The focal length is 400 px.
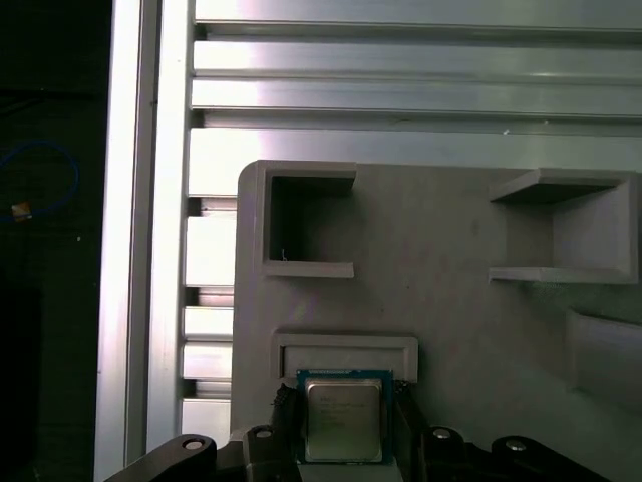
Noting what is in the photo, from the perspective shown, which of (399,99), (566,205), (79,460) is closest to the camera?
(566,205)

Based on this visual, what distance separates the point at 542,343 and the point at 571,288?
27 millimetres

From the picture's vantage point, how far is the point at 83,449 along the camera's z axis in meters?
1.007

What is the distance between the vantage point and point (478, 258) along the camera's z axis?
0.168 m

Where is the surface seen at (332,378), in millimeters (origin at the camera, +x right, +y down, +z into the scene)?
(4, 49, 148)

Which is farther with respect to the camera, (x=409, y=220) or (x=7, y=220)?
(x=7, y=220)

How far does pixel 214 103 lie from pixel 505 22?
138mm

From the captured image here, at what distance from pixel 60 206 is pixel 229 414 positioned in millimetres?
1100

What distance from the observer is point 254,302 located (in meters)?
0.168

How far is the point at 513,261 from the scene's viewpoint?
0.552 ft

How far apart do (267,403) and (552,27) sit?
8.24 inches

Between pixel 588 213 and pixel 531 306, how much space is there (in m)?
0.045

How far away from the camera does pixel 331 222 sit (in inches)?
6.66

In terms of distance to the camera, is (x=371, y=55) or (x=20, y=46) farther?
(x=20, y=46)

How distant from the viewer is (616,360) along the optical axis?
14.2 centimetres

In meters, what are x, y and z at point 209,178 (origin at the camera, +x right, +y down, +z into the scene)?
(-0.050, -0.030, 0.177)

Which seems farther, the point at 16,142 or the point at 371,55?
the point at 16,142

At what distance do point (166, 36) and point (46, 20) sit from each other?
1223 millimetres

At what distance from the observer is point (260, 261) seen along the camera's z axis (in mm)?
130

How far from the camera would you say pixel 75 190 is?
3.422 ft

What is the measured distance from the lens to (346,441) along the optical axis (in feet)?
0.479

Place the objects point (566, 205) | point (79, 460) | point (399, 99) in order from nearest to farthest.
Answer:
point (566, 205)
point (399, 99)
point (79, 460)

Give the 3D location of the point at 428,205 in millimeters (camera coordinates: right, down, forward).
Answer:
(46, -17, 170)
